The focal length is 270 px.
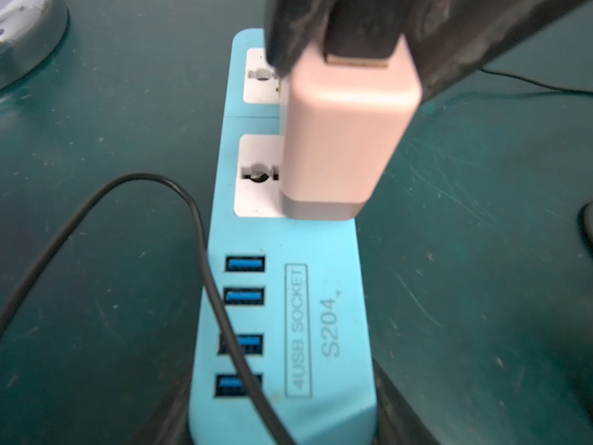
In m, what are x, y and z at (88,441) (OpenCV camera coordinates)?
(-0.064, 0.063, 0.080)

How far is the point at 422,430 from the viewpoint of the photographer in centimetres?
6.3

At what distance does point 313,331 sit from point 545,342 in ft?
0.347

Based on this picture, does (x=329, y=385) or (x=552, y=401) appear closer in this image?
(x=329, y=385)

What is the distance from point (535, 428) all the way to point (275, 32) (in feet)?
0.475

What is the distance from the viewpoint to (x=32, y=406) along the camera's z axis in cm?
8.1

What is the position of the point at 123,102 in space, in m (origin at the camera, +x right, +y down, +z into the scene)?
(-0.092, -0.060, 0.139)

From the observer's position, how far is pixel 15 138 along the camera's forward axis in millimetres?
122

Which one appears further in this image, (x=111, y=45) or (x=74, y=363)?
(x=111, y=45)

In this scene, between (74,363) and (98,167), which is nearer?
(74,363)

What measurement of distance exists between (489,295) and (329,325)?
0.085 meters

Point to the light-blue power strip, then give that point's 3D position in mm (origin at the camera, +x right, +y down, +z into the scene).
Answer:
(289, 319), at (-2, 25, 76)

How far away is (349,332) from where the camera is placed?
0.076 m

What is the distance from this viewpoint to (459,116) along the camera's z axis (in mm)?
169

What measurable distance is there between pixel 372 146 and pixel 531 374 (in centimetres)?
11.2

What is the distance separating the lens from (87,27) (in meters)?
0.161

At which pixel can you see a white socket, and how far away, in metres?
(256,172), 0.095 metres

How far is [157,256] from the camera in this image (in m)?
0.106

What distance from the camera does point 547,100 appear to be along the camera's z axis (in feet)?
0.620
